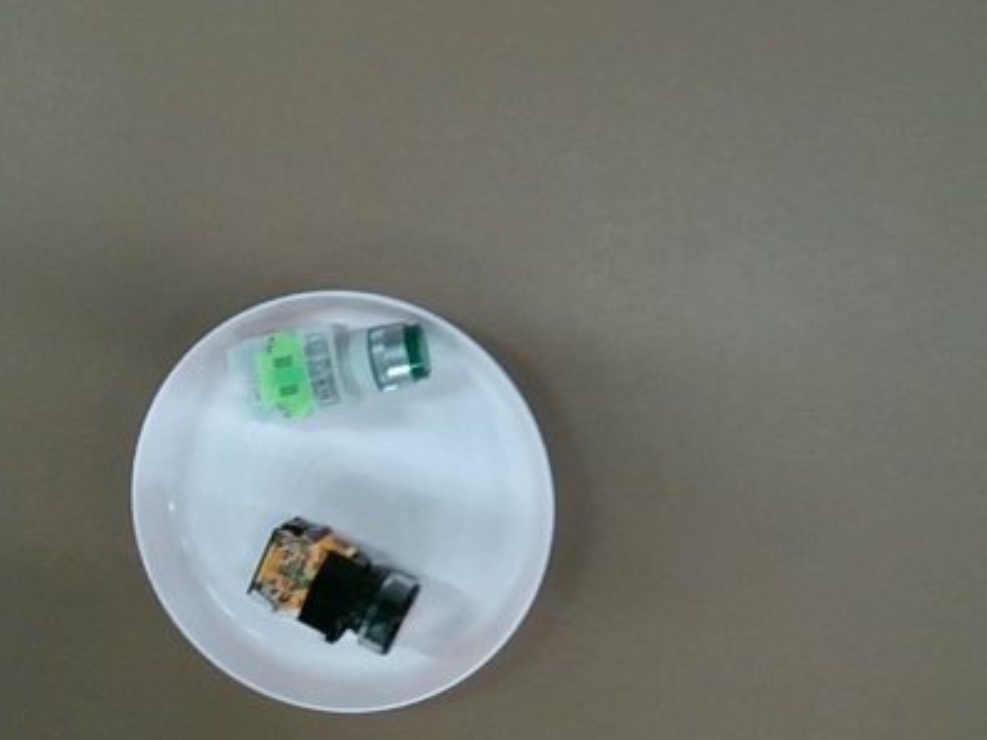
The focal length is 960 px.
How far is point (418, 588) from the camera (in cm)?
41.5
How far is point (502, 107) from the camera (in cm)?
40.0
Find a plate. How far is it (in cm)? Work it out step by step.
Location: (430, 474)
Edge pixels: (191, 350), (493, 652)
Apparent size = √((493 - 191)² + (652 - 350)²) = 427 px
Real size ≈ 18.4 cm
Depth = focal length · real size / apparent size = 960 · 18.4 / 427 = 41.4 cm
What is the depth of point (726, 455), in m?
0.411
